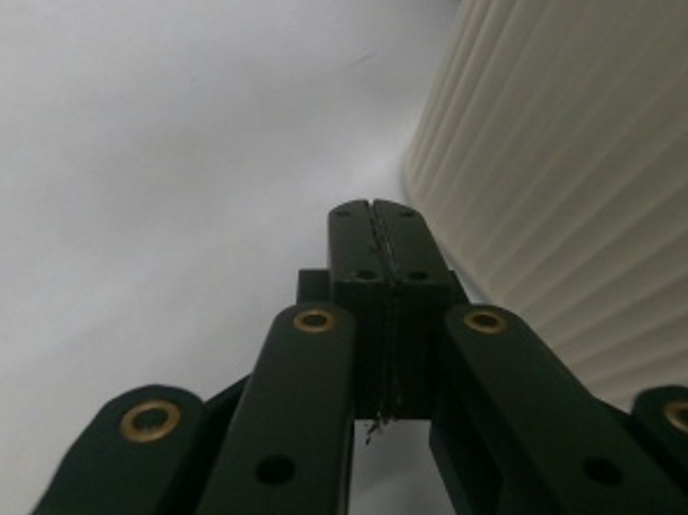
From the camera's point of view, is pixel (199, 231) or pixel (411, 502) farther away? Tell me briefly.
Answer:
Pixel (199, 231), I'd say.
How long would a straight line from pixel (411, 502) to pixel (108, 101) be? A rough figure will do. Tell me briefly.
Answer:
Estimated: 13 cm.
Tell me the distance between pixel (404, 140) and pixel (180, 299). A rough figure will do. Tell me briefly.
Answer:
Looks like 7 cm.
Can you tell how far pixel (108, 101) is from the camera? A rough figure will do. Tell me briefly.
Answer:
About 14 cm from the camera.
Which sits closer to the camera, pixel (416, 113) or pixel (180, 299), in this frame? Answer in a sentence.
Answer:
That's pixel (180, 299).
Could you work out the distance between pixel (416, 113) and pixel (36, 334)? A rough figure will do. Tell me briefly.
Answer:
approx 11 cm
Less than 8.1 cm from the camera: is that where pixel (36, 334) is? Answer yes or no.
Answer:
no
Estimate how far from the lens pixel (404, 140) is. A rough figure will do. Tell me briefly.
Answer:
14 cm.
